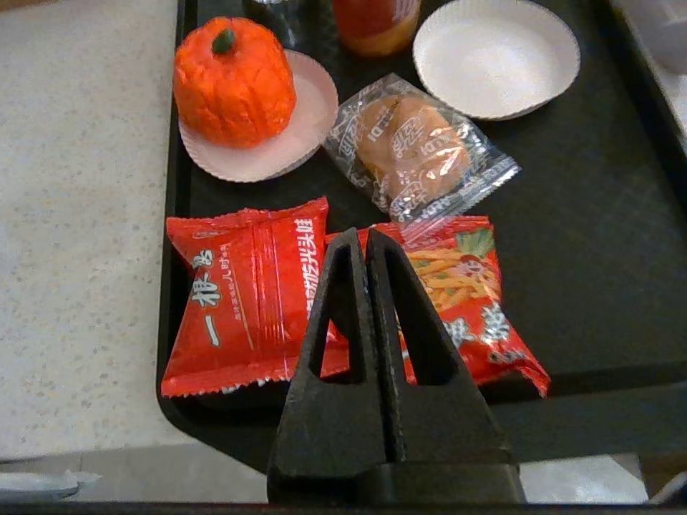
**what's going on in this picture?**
a black gripper is over a dark tray holding two red snack packets, a bun in clear wrap, an orange pumpkin on a plate and an empty white plate.

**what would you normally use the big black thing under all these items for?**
it's a tray, normally used for holding or carrying food and dishes.

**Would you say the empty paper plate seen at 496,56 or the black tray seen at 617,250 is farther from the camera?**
empty paper plate

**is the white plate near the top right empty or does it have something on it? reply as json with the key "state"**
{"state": "empty"}

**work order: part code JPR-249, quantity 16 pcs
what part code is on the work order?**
it's JPR-249

